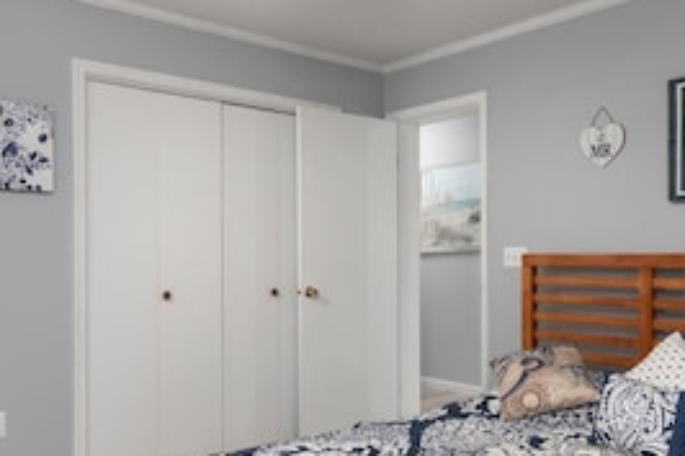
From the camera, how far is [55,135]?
375 centimetres

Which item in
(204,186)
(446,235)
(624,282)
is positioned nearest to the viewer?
(624,282)

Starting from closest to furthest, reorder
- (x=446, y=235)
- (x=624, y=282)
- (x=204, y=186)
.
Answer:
(x=624, y=282), (x=204, y=186), (x=446, y=235)

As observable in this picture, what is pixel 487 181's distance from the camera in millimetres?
4309

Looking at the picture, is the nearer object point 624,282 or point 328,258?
point 624,282

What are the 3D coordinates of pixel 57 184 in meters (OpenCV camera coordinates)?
(-1.38, -0.21, 3.76)

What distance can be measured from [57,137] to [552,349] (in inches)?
102

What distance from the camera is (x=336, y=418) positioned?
4.67m

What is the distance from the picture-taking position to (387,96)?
515cm

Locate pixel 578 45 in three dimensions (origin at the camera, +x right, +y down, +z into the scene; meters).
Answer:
(1.26, -0.97, 3.89)

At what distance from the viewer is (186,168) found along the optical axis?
4269mm

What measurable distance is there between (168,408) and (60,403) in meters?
0.62

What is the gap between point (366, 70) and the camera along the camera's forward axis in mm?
5080

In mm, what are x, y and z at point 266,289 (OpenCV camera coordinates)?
(-449, 386, 4582)

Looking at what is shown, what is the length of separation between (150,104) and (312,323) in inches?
62.0

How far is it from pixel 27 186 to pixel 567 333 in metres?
2.78

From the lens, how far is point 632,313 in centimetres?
354

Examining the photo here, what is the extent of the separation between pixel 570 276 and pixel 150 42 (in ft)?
8.42

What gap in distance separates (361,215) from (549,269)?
4.49 ft

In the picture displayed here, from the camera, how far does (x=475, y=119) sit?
6.14 meters

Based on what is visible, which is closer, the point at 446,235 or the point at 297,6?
the point at 297,6

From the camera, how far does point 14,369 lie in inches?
141
